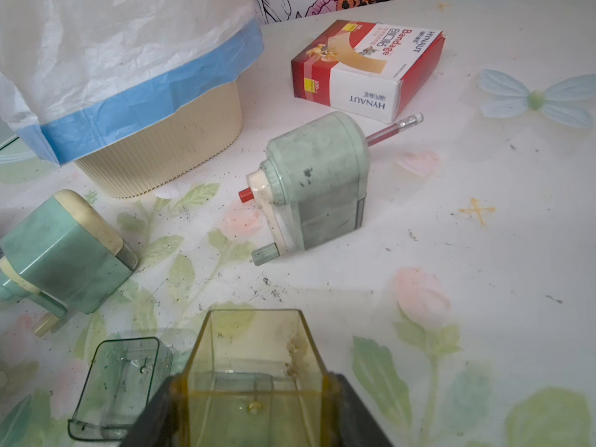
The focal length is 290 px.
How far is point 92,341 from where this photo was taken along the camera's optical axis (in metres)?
0.216

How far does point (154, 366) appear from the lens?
0.189 m

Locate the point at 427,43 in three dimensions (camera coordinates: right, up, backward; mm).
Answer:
(131, 175, -325)

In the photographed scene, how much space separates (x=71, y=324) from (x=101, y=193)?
148 millimetres

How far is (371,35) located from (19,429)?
479mm

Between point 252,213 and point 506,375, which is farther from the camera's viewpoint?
point 252,213

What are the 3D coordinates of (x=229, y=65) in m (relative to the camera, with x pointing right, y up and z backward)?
(-0.053, 0.111, -0.212)

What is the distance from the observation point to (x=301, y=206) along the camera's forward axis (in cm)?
20.1

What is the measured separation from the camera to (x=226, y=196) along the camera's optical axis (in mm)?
291

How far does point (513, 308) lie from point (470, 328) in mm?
32

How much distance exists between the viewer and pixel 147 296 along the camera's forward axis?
234 millimetres

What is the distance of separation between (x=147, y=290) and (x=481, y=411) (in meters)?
0.246

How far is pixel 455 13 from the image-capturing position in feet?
1.466

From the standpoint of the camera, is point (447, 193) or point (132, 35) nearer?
point (132, 35)

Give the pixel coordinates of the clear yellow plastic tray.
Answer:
[251,347]

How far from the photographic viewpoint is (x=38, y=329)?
8.12 inches

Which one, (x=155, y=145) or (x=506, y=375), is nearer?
(x=506, y=375)

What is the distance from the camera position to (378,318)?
215mm
